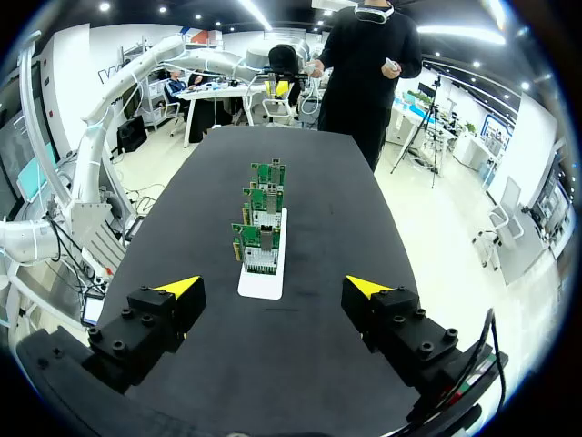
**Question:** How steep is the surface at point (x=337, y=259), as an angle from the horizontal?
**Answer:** Roughly 0°

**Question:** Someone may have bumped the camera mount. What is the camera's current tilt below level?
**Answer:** Roughly 48°

